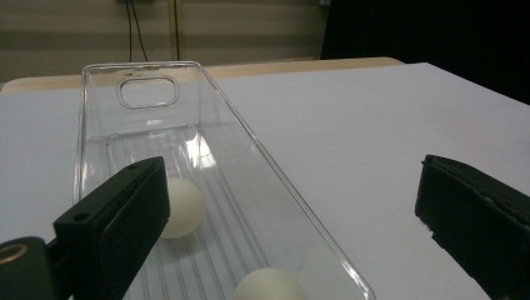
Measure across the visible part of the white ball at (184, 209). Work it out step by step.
Real span ≈ 3.7 cm
Edge pixels: (181, 236), (188, 180)
Apparent span = √((188 − 181)² + (236 − 180)²) = 56 px
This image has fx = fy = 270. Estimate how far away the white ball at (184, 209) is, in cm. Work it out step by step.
Distance = focal length × real span ÷ apparent span = 270 × 3.7 ÷ 56 = 17.8 cm
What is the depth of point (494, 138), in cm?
37.9
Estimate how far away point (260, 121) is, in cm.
33.4
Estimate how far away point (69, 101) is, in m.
0.32
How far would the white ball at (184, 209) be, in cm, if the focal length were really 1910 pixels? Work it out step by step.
Distance = focal length × real span ÷ apparent span = 1910 × 3.7 ÷ 56 = 126.2 cm
